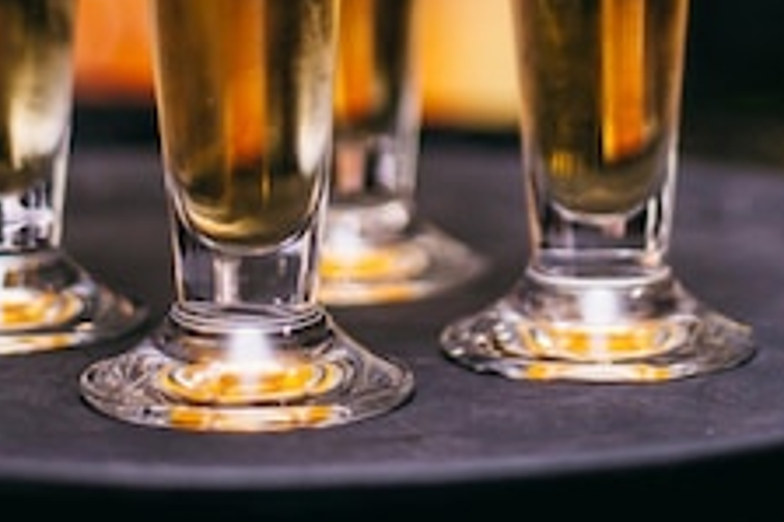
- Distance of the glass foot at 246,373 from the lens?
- ~0.799 m
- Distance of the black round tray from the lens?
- ~0.782 m
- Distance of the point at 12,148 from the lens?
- ~0.889 m
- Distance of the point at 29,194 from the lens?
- ~0.893 m
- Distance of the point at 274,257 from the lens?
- ~0.807 m
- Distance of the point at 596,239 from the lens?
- ~0.850 m
